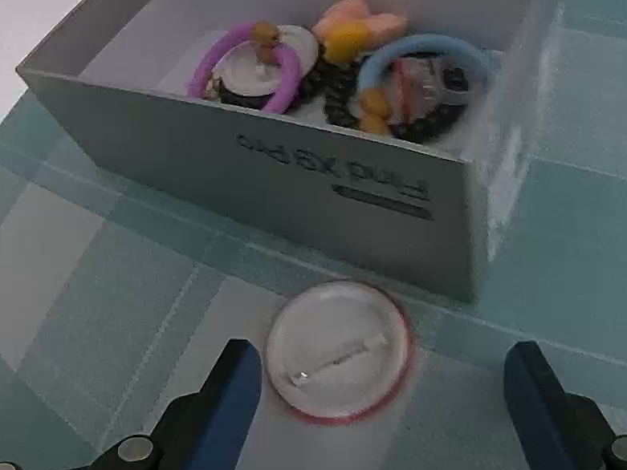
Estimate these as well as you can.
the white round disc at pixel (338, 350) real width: 4.1 centimeters.
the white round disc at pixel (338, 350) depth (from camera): 13.3 centimeters.
